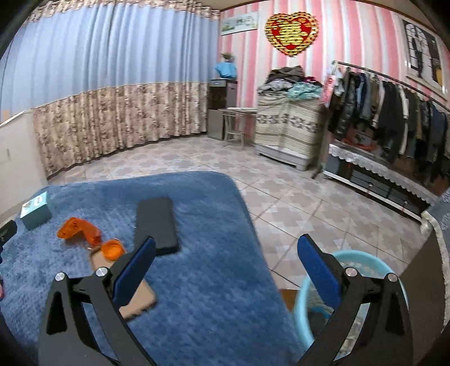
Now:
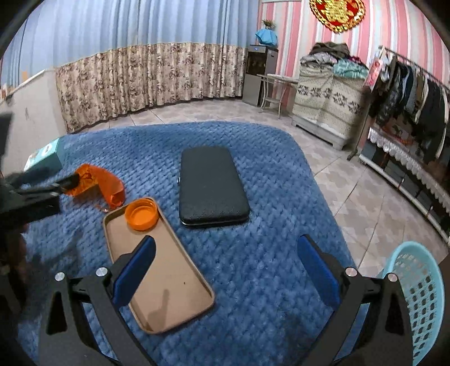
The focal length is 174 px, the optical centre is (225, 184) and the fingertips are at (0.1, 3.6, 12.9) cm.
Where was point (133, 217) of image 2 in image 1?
[107, 252]
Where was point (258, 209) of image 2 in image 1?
[187, 241]
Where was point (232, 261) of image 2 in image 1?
[167, 276]
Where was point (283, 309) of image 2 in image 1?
[200, 306]
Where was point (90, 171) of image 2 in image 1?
[76, 221]
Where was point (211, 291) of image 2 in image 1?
[152, 293]
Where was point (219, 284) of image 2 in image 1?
[159, 290]
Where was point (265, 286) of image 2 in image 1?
[188, 292]
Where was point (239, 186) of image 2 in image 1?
[172, 227]
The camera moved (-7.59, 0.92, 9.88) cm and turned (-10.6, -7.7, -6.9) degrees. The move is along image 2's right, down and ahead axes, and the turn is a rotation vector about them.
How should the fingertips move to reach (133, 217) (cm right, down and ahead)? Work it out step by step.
Match in image 1: (107, 252)
Lens distortion: too large to triangulate
Depth by eye ≈ 17.9 cm
Right of the camera ≈ -10.7 cm
Down from the camera ≈ 3.8 cm
Offset = (right, down, depth) − fingertips = (-10.7, 3.8, 17.9) − (0.1, 3.6, 12.9) = (-10.8, 0.2, 5.0) cm
Is that point where the fingertips would close? no
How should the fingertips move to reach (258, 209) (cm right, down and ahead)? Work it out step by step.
Match in image 1: (187, 241)
Lens distortion: too large to triangulate
Depth by eye ≈ 20.9 cm
Right of the camera = (x − centre x) × depth / focal length = (258 − 225) × 20.9 / 174 = 4.0 cm
Down from the camera = (y − centre y) × depth / focal length = (209 − 184) × 20.9 / 174 = 3.0 cm
Offset = (right, down, depth) − fingertips = (4.0, 3.0, 20.9) − (0.1, 3.6, 12.9) = (3.9, -0.6, 8.0) cm
Is that point where the fingertips would close? no
